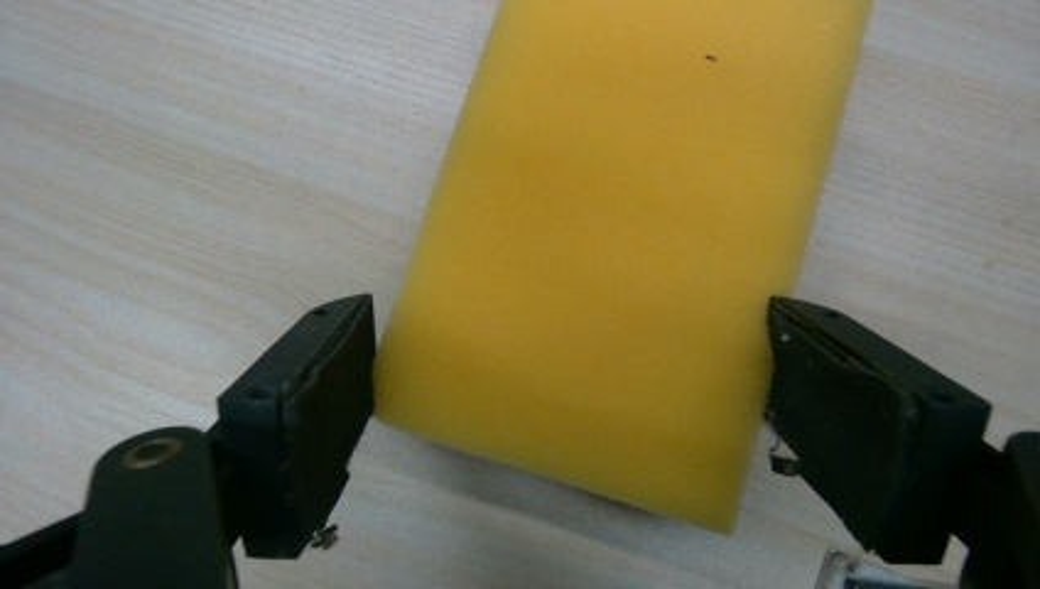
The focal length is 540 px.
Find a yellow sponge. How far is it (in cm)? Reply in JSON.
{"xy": [572, 361], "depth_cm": 9.2}
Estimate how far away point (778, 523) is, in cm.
12.2
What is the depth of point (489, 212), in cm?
9.8
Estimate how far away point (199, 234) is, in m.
0.14
